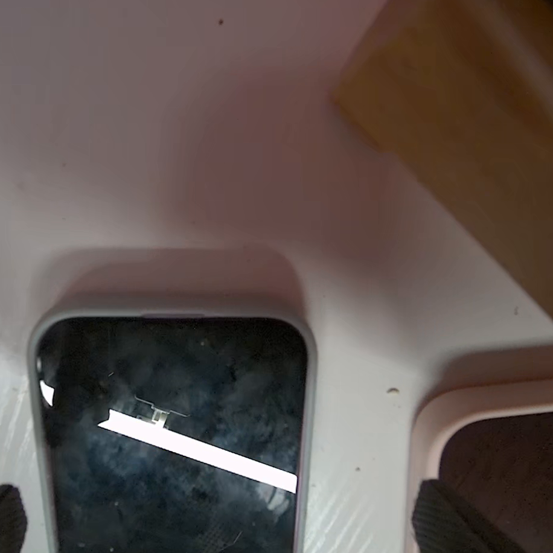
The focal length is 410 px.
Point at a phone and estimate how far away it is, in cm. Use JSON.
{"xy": [173, 398], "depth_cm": 11.6}
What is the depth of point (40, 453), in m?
0.12
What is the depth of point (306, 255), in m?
0.11
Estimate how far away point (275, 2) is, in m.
0.10
